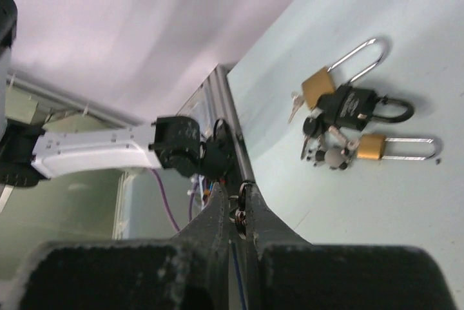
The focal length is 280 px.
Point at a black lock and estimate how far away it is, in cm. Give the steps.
Position in the image: (347, 106)
Opposite edges: (360, 130), (370, 89)
Span in the image = sqrt((370 - 360)**2 + (130 - 89)**2) = 42 px
Actual span ~ 5.1 cm
Distance = focal length * actual span / span in the image = 280 * 5.1 / 42 = 34.0 cm
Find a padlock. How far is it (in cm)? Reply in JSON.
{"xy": [372, 144], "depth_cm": 31.7}
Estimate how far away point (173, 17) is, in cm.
61.0
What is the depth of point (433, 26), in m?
0.324
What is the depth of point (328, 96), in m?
0.381
